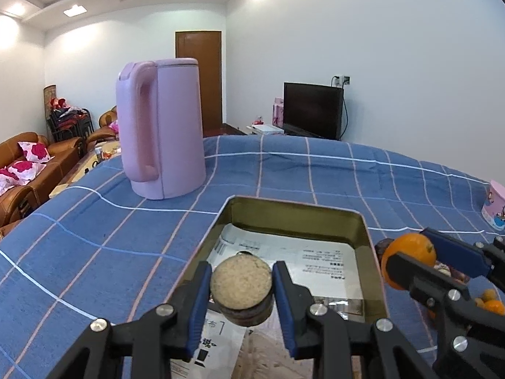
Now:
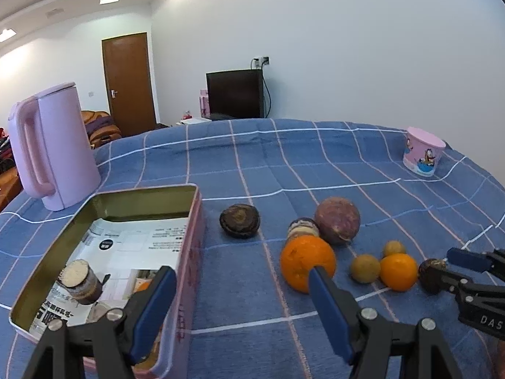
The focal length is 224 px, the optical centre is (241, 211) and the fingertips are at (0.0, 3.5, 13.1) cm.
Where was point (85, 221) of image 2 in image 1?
[221, 224]
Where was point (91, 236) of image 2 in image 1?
[223, 243]
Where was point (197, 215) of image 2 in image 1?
[369, 246]
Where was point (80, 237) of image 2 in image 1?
[214, 243]
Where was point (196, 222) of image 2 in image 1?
[372, 254]
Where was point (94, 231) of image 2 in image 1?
[225, 238]
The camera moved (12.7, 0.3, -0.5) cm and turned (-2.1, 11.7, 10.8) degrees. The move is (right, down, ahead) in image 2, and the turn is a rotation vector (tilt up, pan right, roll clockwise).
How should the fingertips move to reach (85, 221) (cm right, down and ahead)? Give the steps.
Same point in image 1: (221, 224)
Lens distortion: too large to triangulate
Depth by eye ≈ 22.8 cm
Right of the camera ≈ -19.3 cm
Down from the camera ≈ 1.2 cm
From the fingertips = (right, down, depth) − fingertips = (-19.3, 1.2, 22.8) − (0.0, 3.5, 13.1) = (-19.3, -2.3, 9.7) cm
If I closed now, would that point be between the fingertips? no
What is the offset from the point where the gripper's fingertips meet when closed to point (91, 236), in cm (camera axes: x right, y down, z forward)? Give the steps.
Same point in image 1: (223, 243)
Lens distortion: too large to triangulate
Depth by eye ≈ 23.4 cm
Right of the camera ≈ -18.8 cm
Down from the camera ≈ 3.1 cm
From the fingertips = (right, down, depth) − fingertips = (-18.8, 3.1, 23.4) − (0.0, 3.5, 13.1) = (-18.8, -0.4, 10.3) cm
If I closed now, would that point be between the fingertips? no
